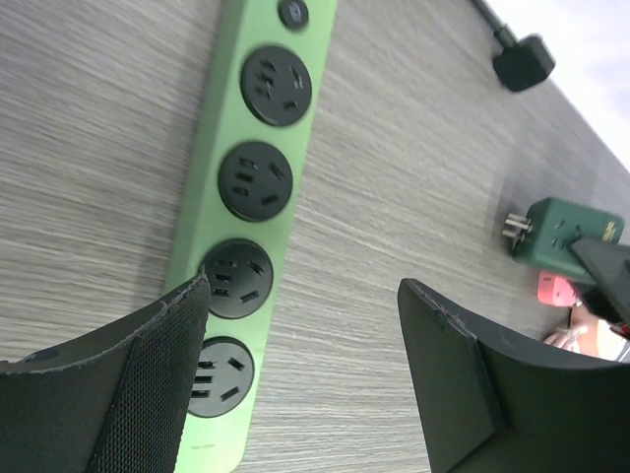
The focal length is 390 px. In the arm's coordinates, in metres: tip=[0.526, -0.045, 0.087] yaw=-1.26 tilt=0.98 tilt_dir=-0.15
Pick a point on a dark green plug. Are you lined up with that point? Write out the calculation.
Dark green plug: pixel (556, 222)
Going straight down, the gripper lands at: (263, 275)
Error right in the picture ≈ 0.251 m
Error up in the picture ≈ 0.026 m
Picture right, in the arm's axes = (cos(yaw), sin(yaw)) = (cos(-1.26), sin(-1.26)) = (0.306, -0.952)
Picture up, in the arm's axes = (-sin(yaw), cos(yaw)) = (0.952, 0.306)
Move = error right × picture right + error up × picture up = 0.251 × (0.306, -0.952) + 0.026 × (0.952, 0.306) = (0.102, -0.231) m
Goal = tip + move = (0.526, -0.045) + (0.102, -0.231) = (0.628, -0.276) m
Length of the move = √(0.102² + (-0.231)²) = 0.253 m
Lined up (within 0.02 m)? 0.253 ≥ 0.02, so no
